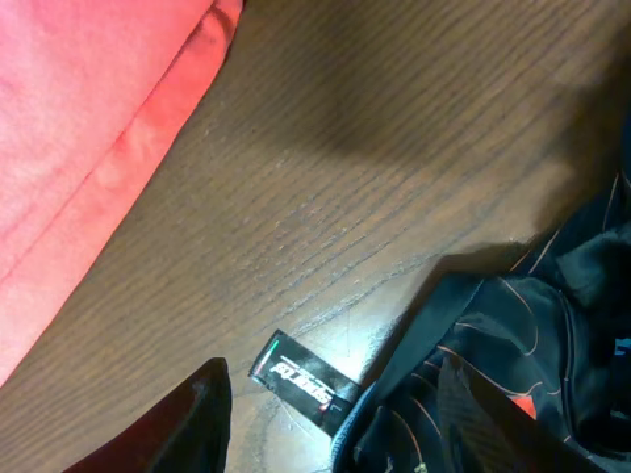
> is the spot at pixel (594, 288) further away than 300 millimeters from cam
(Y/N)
N
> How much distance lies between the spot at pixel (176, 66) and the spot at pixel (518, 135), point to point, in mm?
161
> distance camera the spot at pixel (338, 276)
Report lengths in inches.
8
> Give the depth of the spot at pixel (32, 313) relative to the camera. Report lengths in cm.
24
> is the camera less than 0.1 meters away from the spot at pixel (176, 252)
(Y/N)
N
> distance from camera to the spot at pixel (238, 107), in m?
0.20
